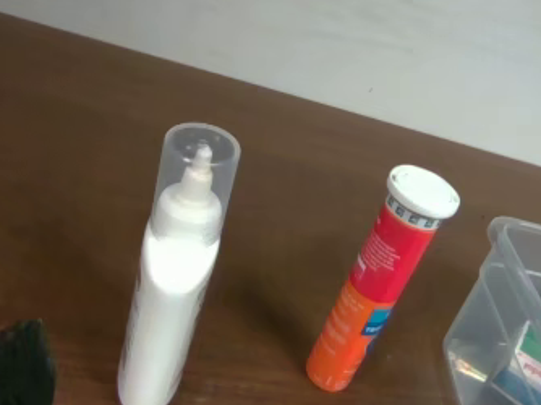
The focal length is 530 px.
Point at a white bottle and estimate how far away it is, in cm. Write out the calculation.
Pixel: (203, 149)
Edge pixels: (141, 263), (208, 278)
Span in the image = √((208 - 141)² + (278 - 263)²) = 69 px
Physical span ≈ 2.6 cm
Distance = focal length · physical span / span in the image = 530 · 2.6 / 69 = 20.0 cm
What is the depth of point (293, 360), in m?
0.306
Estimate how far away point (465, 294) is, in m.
0.411
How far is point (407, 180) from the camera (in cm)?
24.3
